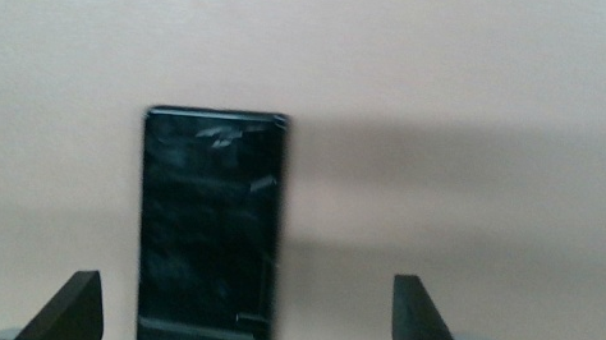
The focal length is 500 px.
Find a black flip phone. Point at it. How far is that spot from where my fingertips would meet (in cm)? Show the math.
Where the fingertips would meet: pixel (251, 286), depth: about 16.4 cm
Black flip phone: pixel (214, 162), depth: about 24.4 cm
Ahead = object depth - fingertip depth = 24.4 - 16.4 = 8.0 cm
Right of the fingertips: about -2.4 cm
Down from the fingertips: about -3.2 cm
Total distance = sqrt(ahead^2 + right^2 + down^2) = sqrt(8.0^2 + (-2.4)^2 + (-3.2)^2) = 8.9 cm
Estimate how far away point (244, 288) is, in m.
0.250
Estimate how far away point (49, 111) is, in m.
0.250
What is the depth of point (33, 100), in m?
0.249
